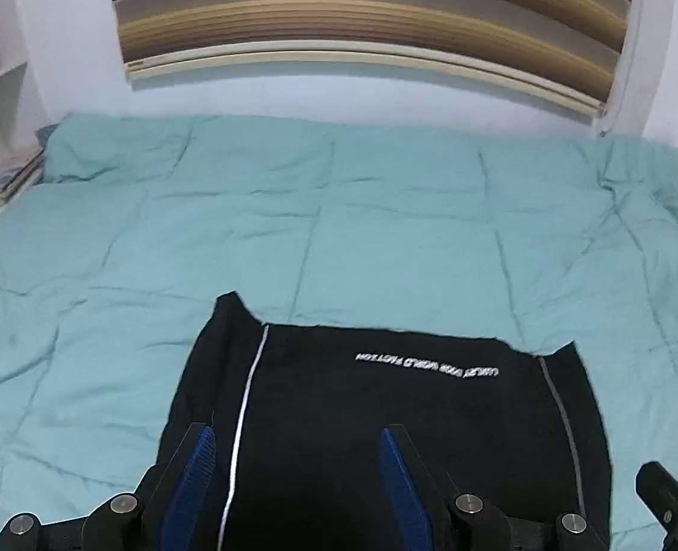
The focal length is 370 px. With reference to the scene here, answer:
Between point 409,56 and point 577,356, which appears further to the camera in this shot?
point 409,56

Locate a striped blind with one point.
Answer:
(367, 4)

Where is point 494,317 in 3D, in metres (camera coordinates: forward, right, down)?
(0.475, 0.215, 0.052)

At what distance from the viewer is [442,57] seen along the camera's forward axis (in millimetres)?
736

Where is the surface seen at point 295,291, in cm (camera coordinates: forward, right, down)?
(49.2, -5.9, 2.1)

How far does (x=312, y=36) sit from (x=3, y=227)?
2.441 feet

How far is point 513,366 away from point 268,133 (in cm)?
59.0

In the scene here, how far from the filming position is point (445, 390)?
13.48 inches

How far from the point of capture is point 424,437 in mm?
307

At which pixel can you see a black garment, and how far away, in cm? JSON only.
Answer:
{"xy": [318, 454], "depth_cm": 28.4}

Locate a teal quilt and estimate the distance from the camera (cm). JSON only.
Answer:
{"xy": [247, 237], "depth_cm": 54.8}

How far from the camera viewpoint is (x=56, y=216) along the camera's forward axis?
0.506m

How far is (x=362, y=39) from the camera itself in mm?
705

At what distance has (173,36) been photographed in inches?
25.29

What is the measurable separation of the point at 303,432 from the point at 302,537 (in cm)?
9.4

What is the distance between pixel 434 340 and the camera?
0.380m

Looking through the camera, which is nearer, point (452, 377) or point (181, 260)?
point (452, 377)

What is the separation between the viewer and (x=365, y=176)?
66.2cm

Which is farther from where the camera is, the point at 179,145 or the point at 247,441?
the point at 179,145

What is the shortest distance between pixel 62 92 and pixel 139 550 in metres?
1.064
